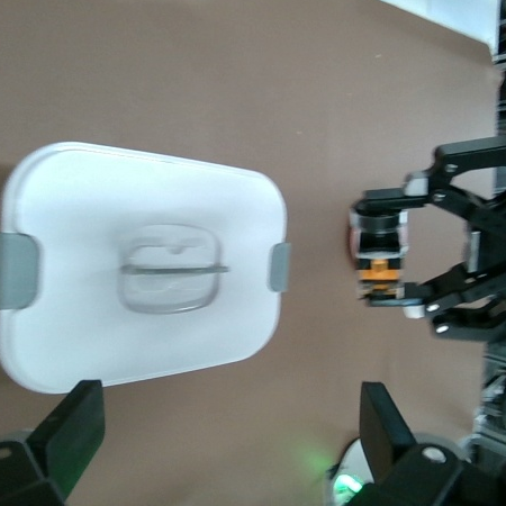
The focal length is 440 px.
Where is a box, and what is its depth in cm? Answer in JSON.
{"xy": [74, 326], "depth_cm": 41.0}
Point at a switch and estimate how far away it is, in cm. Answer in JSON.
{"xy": [381, 270], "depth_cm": 33.3}
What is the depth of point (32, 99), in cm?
50.6
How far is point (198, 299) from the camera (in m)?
0.499
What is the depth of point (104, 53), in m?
0.553
